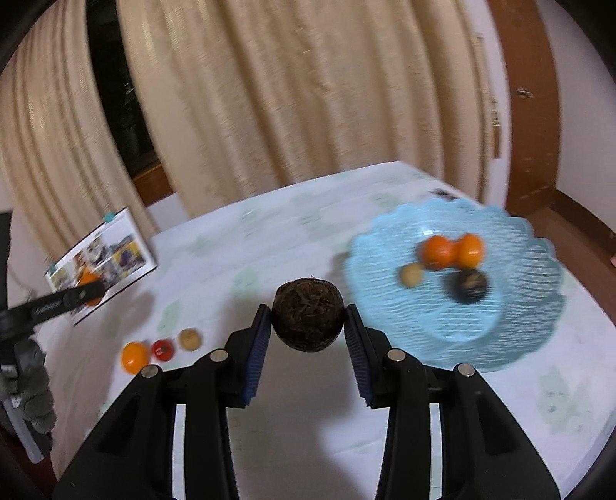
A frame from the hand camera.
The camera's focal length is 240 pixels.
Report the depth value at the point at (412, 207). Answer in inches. The depth is 10.2 inches.
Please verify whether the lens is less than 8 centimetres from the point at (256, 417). No.
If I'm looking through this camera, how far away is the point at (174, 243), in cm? 47.6 centimetres, roughly.
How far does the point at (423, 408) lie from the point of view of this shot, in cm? Roughly 4.7 centimetres.
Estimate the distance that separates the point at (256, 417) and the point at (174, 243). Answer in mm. Looks like 432 millimetres.
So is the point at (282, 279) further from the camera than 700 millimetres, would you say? No.
